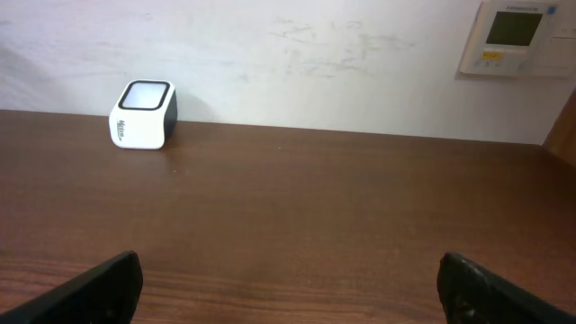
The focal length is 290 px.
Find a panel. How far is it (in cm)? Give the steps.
Position in the image: (515, 36)
Endpoints: (490, 27), (535, 29)
Apparent size = sqrt((535 - 490)^2 + (29 - 27)^2) = 45 px
Physical size: about 7.5 cm
Distance from the camera = focal length * physical size / apparent size = 290 * 7.5 / 45 = 48.3 cm
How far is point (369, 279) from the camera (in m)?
0.30
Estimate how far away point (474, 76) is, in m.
0.56
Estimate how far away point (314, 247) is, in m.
0.33
